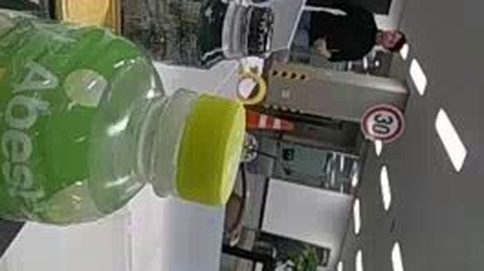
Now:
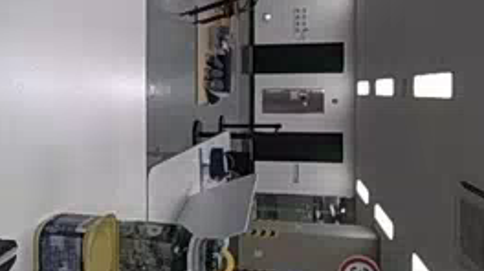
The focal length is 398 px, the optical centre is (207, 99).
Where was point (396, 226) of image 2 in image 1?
[430, 82]
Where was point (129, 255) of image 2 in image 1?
[141, 17]
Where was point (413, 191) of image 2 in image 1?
[459, 49]
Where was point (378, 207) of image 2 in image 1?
[415, 63]
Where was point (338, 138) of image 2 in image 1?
out of view
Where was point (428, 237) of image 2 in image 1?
[463, 94]
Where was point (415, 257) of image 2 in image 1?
[441, 113]
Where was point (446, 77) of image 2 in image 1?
out of view
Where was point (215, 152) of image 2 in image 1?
out of view
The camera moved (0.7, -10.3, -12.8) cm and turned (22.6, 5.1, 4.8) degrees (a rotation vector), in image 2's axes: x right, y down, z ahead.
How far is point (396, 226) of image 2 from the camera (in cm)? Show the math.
Match in image 1: (430, 82)
Lens distortion: small
Without the rotation = (430, 82) rotated by (-22.6, -5.1, -4.8) degrees = (400, 224)
Parallax in x = 400 − 396 = 4 px, too small to triangulate
Depth by eye ≈ 643.4 cm
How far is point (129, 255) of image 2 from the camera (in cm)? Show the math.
Match in image 1: (141, 17)
Lens distortion: small
Without the rotation = (141, 17) rotated by (-22.6, -5.1, -4.8) degrees = (103, 183)
Parallax in y = 183 − 255 = -72 px
Pixels from centre = 183 − 99 = 84 px
Depth = (focal length × move down − pixels from centre × move ahead) / parallax = (398 × (-10.3) − 84 × (-12.8)) / (-72) = (-4099.4 − (-1075.2)) / (-72) = -3024.2 / (-72) = 42.0 cm
